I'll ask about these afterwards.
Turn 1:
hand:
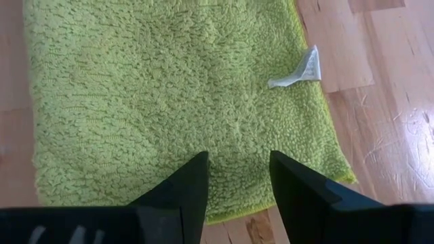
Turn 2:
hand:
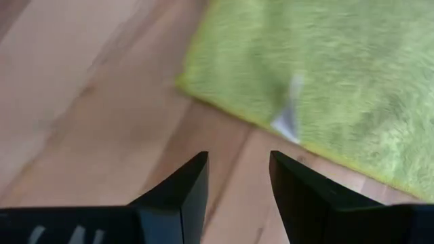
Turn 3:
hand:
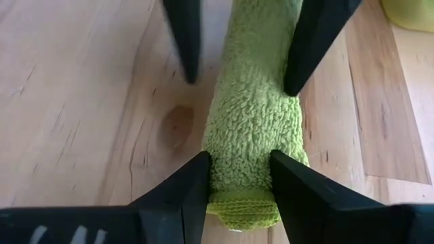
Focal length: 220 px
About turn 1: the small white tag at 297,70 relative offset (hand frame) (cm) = right: 3.6, up: 4.0, forward: 3.4
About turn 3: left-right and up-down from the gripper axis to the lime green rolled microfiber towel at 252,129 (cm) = right: 0.5, up: 1.8
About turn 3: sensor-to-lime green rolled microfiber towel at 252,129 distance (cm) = 10.1
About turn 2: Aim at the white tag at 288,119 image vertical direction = up
